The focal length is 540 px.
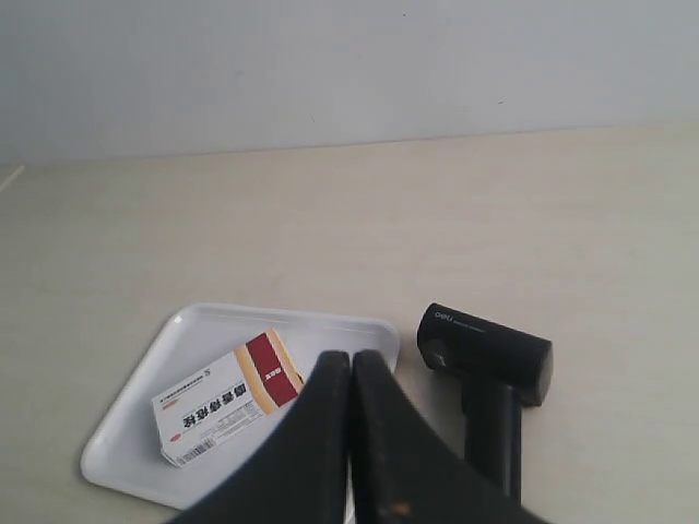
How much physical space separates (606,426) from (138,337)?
1.429 ft

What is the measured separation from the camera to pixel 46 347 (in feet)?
1.881

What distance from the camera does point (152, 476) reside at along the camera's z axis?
1.433 ft

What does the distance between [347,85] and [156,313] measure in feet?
1.164

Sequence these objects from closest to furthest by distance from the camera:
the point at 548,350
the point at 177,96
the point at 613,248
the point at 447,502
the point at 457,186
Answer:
the point at 447,502 < the point at 548,350 < the point at 613,248 < the point at 457,186 < the point at 177,96

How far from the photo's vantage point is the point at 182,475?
43.2cm

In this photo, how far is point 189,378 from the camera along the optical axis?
456mm

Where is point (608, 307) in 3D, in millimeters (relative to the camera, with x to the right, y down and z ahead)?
(222, 57, 462)

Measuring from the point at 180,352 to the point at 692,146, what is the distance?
1.881ft

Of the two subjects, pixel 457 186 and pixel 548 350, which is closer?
pixel 548 350

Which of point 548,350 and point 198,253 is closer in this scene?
point 548,350

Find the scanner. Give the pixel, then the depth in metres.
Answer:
(486,377), 0.396 metres

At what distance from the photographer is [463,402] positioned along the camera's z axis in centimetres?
40.3

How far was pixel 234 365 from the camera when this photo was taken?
45.2 cm

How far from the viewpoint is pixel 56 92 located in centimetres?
78.1

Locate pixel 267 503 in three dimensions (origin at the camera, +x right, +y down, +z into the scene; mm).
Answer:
(-10, 31, 64)

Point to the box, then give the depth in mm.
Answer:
(224, 396), 433 mm

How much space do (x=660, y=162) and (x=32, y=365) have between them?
0.689 meters

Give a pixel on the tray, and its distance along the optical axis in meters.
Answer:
(126,438), 0.465 meters

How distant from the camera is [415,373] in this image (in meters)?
0.458
